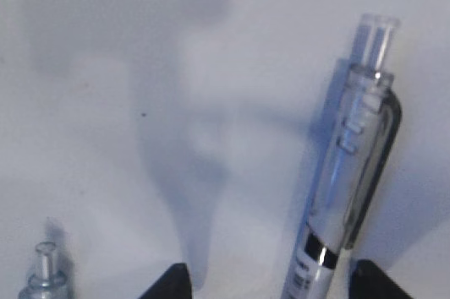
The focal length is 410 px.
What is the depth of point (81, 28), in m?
0.10
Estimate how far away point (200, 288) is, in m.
0.13
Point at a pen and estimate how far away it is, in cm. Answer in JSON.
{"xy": [366, 122], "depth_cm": 9.6}
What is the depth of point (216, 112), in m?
0.11
